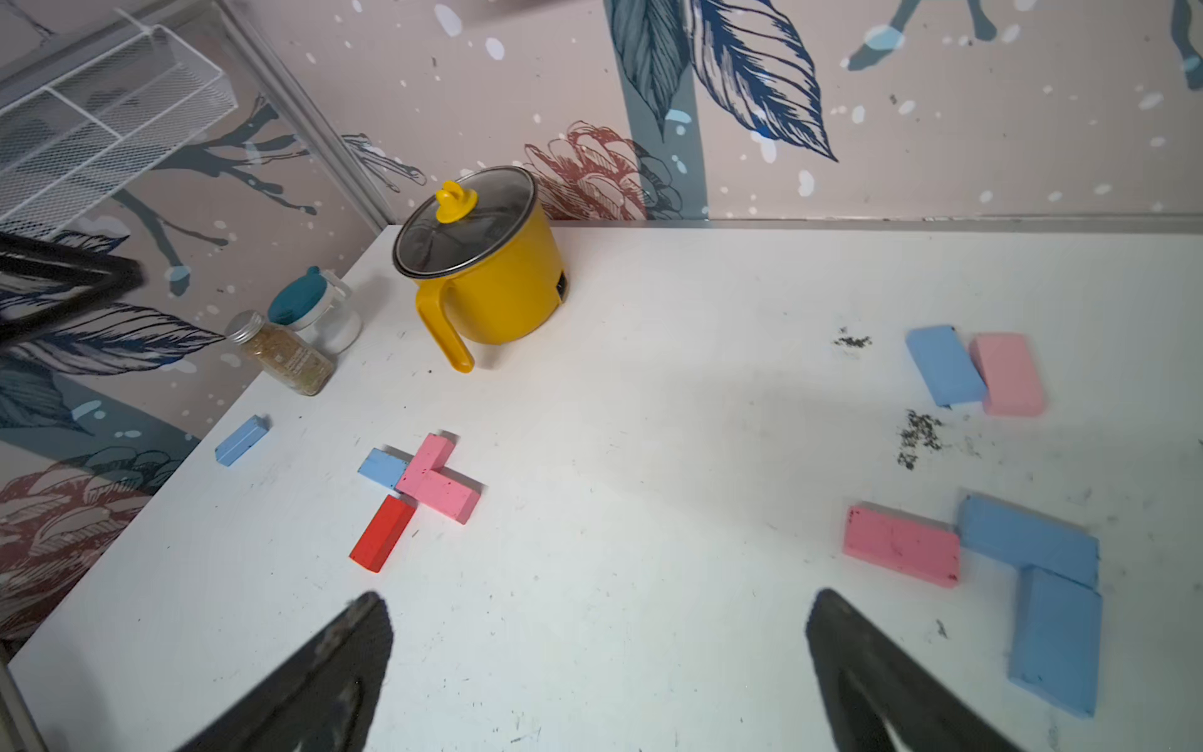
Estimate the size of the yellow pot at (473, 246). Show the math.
Physical size ≈ 15.3 cm
Edge pixels: (416, 297), (549, 230)
Size in the image = √((549 - 416)² + (297 - 230)²) = 149 px
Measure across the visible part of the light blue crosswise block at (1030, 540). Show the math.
Physical size ≈ 3.4 cm
Edge pixels: (1020, 568), (1040, 515)
Size in the image = √((1040 - 1020)² + (568 - 515)²) = 57 px
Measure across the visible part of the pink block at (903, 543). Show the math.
Physical size ≈ 3.2 cm
Edge pixels: (896, 570), (911, 520)
Size in the image = √((911 - 896)² + (570 - 520)²) = 52 px
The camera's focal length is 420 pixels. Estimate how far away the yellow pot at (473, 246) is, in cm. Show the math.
Distance from the camera = focal length × physical size / size in the image = 420 × 15.3 / 149 = 43.1 cm
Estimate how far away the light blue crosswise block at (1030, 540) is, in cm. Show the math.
Distance from the camera = focal length × physical size / size in the image = 420 × 3.4 / 57 = 25.1 cm
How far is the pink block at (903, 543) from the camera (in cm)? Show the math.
Distance from the camera = focal length × physical size / size in the image = 420 × 3.2 / 52 = 25.8 cm
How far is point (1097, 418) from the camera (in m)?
0.288
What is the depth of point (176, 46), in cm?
52.3
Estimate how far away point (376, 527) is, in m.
0.402
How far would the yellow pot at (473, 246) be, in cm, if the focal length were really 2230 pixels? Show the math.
Distance from the camera = focal length × physical size / size in the image = 2230 × 15.3 / 149 = 229.0 cm
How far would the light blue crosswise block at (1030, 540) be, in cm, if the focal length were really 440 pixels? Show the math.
Distance from the camera = focal length × physical size / size in the image = 440 × 3.4 / 57 = 26.2 cm
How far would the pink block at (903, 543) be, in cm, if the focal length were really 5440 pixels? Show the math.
Distance from the camera = focal length × physical size / size in the image = 5440 × 3.2 / 52 = 334.8 cm
